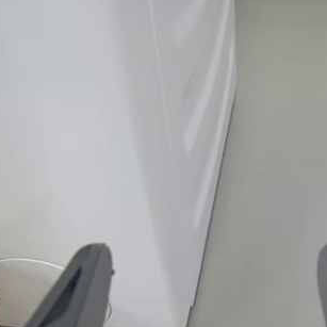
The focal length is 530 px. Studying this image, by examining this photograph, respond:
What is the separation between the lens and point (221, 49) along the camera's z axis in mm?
621

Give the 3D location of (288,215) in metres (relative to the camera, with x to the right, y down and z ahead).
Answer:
(0.142, 0.059, 0.592)

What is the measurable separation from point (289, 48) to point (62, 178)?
0.641 meters

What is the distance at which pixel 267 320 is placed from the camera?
491 mm

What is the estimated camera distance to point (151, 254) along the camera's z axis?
37.0 cm

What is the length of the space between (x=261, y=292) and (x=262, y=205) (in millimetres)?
125

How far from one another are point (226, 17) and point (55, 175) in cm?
39.0

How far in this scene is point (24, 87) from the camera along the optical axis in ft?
0.956

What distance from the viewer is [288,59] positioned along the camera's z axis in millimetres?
852

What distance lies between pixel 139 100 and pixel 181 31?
0.117 meters

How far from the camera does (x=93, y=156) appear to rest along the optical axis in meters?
0.315

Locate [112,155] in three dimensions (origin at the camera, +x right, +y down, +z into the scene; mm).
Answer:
(-31, -5, 311)

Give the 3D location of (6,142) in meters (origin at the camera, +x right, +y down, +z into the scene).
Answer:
(-0.095, -0.012, 0.323)

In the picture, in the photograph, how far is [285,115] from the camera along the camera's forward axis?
29.16 inches

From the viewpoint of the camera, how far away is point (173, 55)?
365 millimetres

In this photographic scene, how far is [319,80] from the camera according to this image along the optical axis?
0.794m
